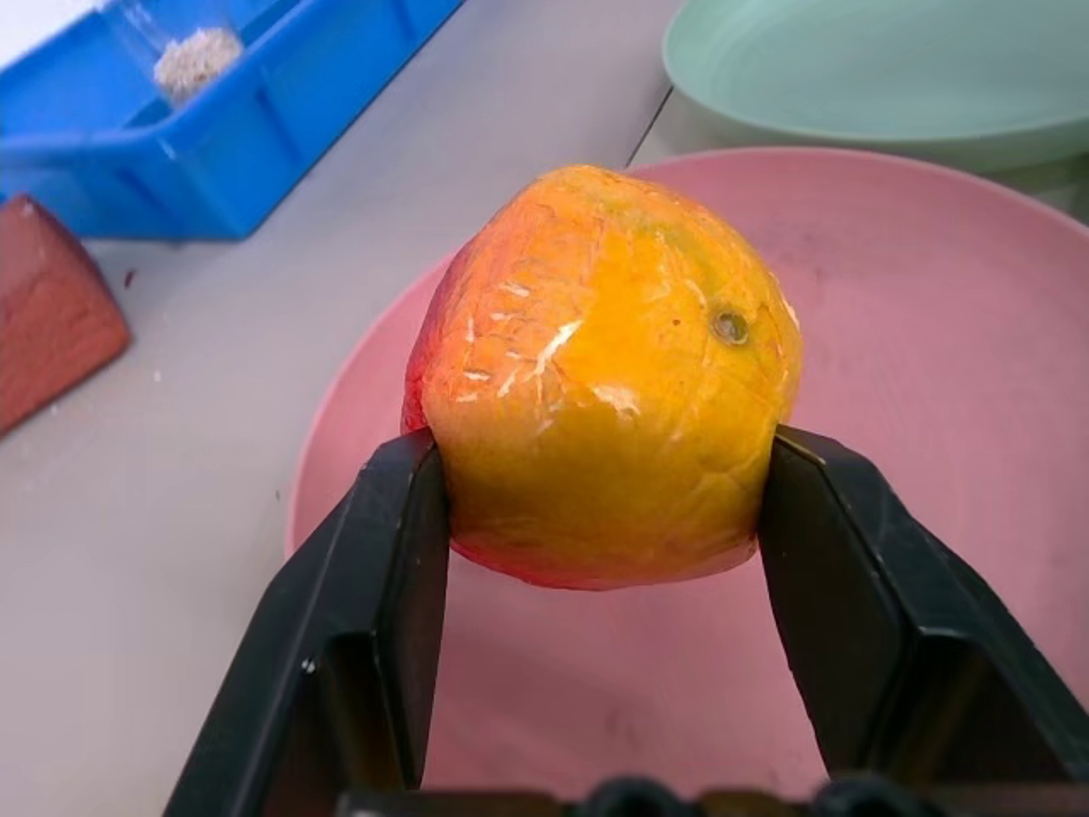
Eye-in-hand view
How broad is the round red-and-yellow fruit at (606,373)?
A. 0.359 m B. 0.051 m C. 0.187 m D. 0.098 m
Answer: B
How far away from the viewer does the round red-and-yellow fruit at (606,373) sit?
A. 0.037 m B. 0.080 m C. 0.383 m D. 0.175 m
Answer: B
